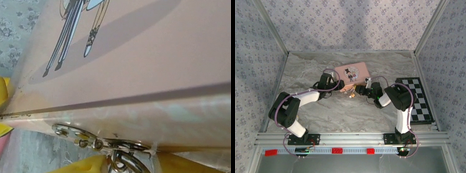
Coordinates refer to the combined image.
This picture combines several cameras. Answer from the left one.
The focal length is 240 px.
range delta pixel (63, 150) minus the hasp near (78, 137) (cm) ... 17.2
far object pixel (2, 147) vs pixel (16, 61) ... pixel (16, 61)
viewer distance to pixel (101, 88) (cm) ... 7.2
pixel (105, 99)/pixel (30, 22) farther from lens ... pixel (30, 22)
sensor-to-pixel (128, 53) distance (cm) ... 6.7
